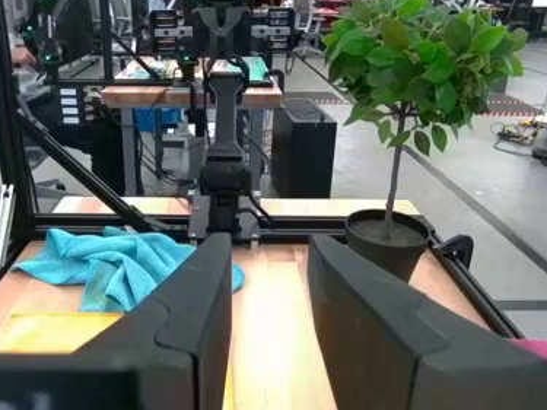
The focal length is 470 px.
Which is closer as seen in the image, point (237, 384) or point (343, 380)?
point (343, 380)

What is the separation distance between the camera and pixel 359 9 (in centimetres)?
54.5

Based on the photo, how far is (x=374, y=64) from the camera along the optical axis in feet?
1.782

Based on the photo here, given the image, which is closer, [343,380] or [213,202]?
[343,380]

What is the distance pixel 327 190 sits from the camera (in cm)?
269.9

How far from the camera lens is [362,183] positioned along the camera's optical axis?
318.1 centimetres

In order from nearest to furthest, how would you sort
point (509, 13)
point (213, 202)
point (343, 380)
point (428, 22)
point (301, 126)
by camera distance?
point (343, 380) → point (428, 22) → point (213, 202) → point (301, 126) → point (509, 13)

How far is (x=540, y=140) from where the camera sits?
168.27 inches

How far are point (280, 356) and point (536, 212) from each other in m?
3.053

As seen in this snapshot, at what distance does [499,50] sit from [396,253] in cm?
28.9

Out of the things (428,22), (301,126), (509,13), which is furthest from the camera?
(509,13)

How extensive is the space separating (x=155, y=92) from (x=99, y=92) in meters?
0.163

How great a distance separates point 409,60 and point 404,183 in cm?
305.5

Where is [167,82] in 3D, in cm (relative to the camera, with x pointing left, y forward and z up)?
(29.5, 127.5, 33.9)

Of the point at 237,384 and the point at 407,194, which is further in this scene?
the point at 407,194

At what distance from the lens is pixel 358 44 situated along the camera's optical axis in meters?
0.543

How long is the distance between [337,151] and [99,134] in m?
2.677

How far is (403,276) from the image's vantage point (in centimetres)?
71.5

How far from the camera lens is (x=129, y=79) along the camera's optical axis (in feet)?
4.276

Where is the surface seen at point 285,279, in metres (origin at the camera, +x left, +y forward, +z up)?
(-0.016, 0.755, -0.116)

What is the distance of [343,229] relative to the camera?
899 mm

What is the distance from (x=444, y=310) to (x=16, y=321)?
2.174 feet

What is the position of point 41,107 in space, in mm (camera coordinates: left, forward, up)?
(599, 1156, 252)
